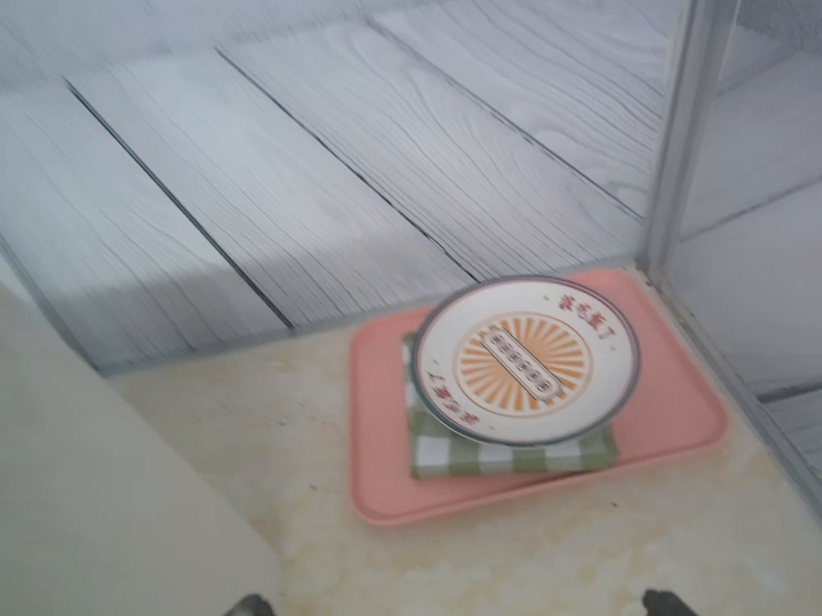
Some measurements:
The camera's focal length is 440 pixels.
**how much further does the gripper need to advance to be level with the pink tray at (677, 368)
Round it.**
27 cm or so.

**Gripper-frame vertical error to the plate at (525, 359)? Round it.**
Shift 10 cm down.

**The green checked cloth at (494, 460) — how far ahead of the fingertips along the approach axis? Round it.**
19 cm ahead.

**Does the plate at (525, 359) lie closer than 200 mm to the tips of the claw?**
no

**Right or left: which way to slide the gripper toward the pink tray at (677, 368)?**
Looks like right.

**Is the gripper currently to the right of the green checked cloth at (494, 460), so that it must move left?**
no

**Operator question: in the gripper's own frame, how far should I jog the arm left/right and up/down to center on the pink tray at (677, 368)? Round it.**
Shift 18 cm right and 10 cm down.

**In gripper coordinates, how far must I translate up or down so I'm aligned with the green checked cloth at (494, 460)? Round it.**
Move 13 cm down.

